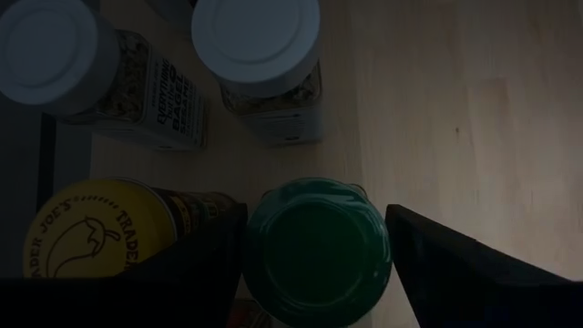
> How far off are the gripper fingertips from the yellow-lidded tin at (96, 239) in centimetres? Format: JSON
{"answer_cm": 7.3}
